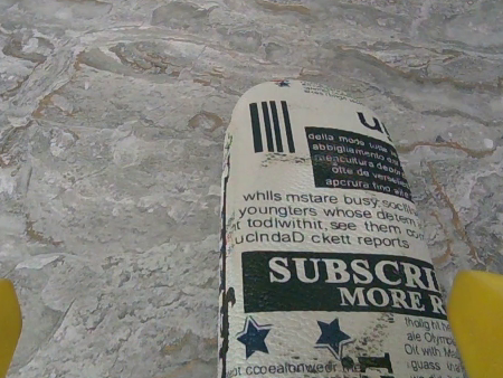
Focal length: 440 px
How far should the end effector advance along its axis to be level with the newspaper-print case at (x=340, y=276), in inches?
About 0.7 inches

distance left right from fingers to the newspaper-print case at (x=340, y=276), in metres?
Right 0.028 metres

